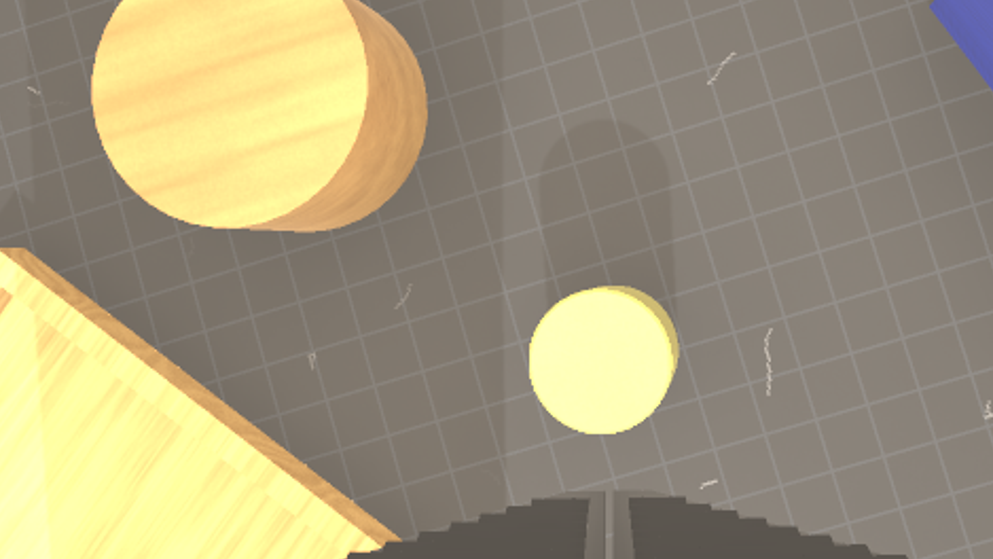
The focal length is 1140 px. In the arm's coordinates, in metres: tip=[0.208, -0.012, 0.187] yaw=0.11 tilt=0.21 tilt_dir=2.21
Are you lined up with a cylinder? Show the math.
Cylinder: at (604, 358)
Spot straight below the gripper: (667, 401)
Error right in the image ≈ -0.012 m
Error up in the image ≈ 0.012 m
Image right, in the arm's axes = (cos(yaw), sin(yaw)) = (cos(0.11), sin(0.11)) = (0.994, 0.110)
Image up, in the arm's axes = (-sin(yaw), cos(yaw)) = (-0.110, 0.994)
Move = error right × image right + error up × image up = -0.012 × (0.994, 0.110) + 0.012 × (-0.110, 0.994) = (-0.013, 0.011) m
Goal = tip + move = (0.208, -0.012) + (-0.013, 0.011) = (0.195, -0.001) m
Length of the move = √((-0.013)² + 0.011²) = 0.017 m
Lined up (within 0.02 m)? 0.017 < 0.02, so yes
